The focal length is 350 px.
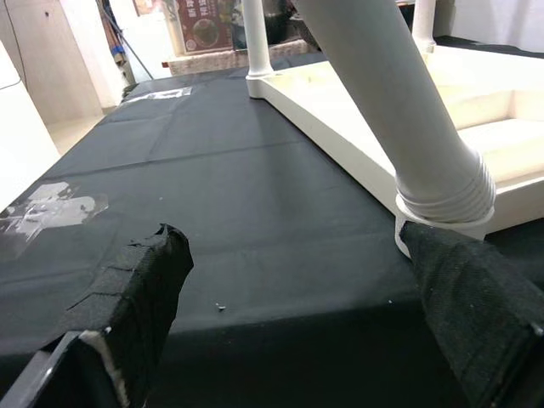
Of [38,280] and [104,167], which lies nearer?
[38,280]

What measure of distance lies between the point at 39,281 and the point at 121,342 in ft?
0.884

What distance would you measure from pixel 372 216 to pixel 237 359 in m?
0.157

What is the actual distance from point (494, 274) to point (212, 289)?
0.201 meters

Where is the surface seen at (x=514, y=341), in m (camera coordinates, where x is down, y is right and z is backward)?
(0.024, 0.043, -0.061)

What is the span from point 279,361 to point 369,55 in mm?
190

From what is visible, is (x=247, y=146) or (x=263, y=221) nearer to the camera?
(x=263, y=221)

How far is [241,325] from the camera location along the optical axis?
0.217 meters

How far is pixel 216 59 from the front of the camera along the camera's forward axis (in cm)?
122.4

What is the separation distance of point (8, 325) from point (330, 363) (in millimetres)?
227

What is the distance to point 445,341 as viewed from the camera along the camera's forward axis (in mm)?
81

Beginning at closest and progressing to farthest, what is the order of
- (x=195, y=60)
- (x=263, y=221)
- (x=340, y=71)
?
(x=340, y=71), (x=263, y=221), (x=195, y=60)

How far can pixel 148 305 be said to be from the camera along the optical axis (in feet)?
0.249

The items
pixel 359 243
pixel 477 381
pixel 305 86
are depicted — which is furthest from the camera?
pixel 305 86

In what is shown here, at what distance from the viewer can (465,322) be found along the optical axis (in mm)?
74

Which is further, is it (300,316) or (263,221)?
(263,221)

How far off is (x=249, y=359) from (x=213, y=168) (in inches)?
9.86

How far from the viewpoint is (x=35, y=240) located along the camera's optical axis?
13.09 inches

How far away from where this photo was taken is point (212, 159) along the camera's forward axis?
1.443ft

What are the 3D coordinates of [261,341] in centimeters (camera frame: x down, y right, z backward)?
(8.6, -0.8, -21.8)

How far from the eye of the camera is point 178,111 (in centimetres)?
64.1

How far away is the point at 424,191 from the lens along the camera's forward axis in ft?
0.676

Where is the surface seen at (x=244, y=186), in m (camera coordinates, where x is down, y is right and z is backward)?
(-0.021, -0.031, -0.367)
